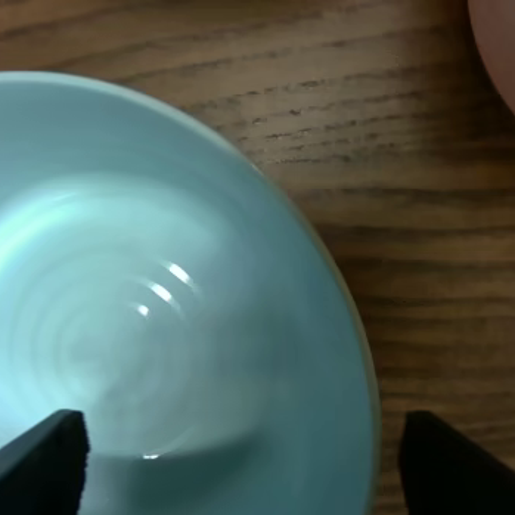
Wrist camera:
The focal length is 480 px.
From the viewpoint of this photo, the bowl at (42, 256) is 12 cm away.
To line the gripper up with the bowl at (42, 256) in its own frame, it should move 5 cm to the left and 2 cm up.
